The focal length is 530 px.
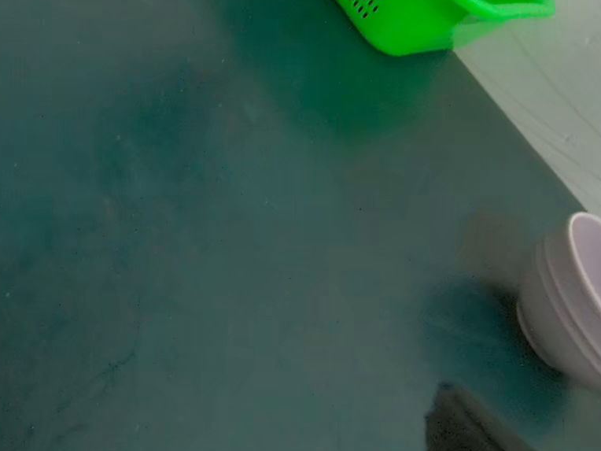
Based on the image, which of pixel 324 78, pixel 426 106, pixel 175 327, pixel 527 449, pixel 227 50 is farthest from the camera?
pixel 426 106

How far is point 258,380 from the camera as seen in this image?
26.5cm

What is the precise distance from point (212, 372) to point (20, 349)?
87mm

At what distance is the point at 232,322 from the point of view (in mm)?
269

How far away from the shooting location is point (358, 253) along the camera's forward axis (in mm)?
360

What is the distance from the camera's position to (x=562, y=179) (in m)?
0.701

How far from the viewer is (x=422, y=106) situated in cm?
53.1

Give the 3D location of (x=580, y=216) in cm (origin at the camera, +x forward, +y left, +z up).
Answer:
(43.8, -19.0, 1.2)

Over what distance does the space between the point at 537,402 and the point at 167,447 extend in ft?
0.891

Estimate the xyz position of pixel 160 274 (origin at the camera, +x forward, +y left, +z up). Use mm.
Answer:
(252, 68, -22)

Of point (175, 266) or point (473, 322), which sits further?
point (473, 322)

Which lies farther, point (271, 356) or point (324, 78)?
point (324, 78)

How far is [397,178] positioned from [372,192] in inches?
1.61

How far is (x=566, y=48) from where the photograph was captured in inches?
25.56

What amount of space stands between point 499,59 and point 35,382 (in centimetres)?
63.6

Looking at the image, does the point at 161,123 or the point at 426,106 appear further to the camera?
the point at 426,106

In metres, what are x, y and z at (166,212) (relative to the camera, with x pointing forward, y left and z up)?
(0.270, 0.070, 0.006)

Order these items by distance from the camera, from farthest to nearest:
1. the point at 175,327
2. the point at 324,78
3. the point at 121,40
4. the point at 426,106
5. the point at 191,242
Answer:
1. the point at 426,106
2. the point at 324,78
3. the point at 121,40
4. the point at 191,242
5. the point at 175,327

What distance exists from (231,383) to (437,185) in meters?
0.277

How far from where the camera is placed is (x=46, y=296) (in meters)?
0.209

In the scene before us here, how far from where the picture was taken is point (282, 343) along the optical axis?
28.6 cm

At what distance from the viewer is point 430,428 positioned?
112 millimetres

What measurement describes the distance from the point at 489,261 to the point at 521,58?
0.314 meters
